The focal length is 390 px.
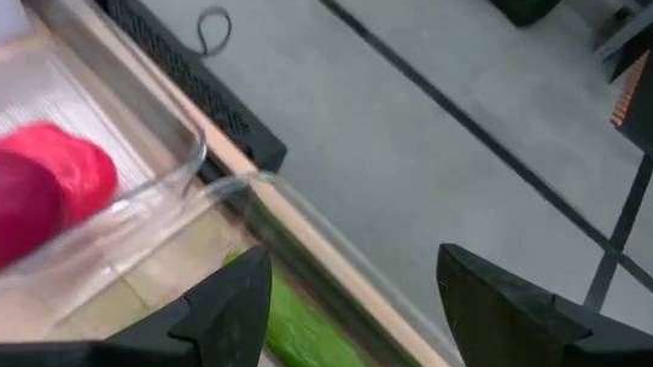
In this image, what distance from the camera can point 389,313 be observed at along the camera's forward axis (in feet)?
1.035

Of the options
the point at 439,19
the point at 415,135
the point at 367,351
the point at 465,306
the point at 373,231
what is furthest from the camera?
the point at 439,19

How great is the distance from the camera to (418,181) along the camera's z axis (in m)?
1.508

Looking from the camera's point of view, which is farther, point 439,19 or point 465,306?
point 439,19

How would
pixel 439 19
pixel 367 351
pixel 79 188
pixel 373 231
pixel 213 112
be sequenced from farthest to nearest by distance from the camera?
pixel 439 19 > pixel 373 231 > pixel 213 112 > pixel 367 351 > pixel 79 188

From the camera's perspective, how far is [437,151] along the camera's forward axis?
5.290 feet

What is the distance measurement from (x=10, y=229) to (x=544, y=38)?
2643mm

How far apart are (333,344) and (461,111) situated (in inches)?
65.80

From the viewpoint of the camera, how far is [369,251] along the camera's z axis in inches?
51.47

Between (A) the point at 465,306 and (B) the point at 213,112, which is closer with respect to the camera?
(A) the point at 465,306

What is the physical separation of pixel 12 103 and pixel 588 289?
1841 mm

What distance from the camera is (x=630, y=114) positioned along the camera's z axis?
2.184m

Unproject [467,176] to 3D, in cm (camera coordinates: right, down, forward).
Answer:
(57.3, -2.6, 160.3)

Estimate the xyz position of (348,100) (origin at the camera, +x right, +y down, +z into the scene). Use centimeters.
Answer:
(8.6, -33.0, 158.4)

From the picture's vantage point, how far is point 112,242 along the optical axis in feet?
0.670

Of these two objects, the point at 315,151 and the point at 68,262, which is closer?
the point at 68,262

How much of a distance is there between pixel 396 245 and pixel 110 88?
3.730 ft

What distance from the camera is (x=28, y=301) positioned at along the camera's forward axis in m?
0.257

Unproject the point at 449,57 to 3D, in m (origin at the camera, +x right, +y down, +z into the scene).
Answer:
(0.592, -0.606, 1.914)

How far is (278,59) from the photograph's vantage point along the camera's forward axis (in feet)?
5.146

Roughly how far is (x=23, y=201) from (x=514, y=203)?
1.707m

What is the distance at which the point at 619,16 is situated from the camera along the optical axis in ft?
8.646

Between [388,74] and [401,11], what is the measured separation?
44.6 centimetres
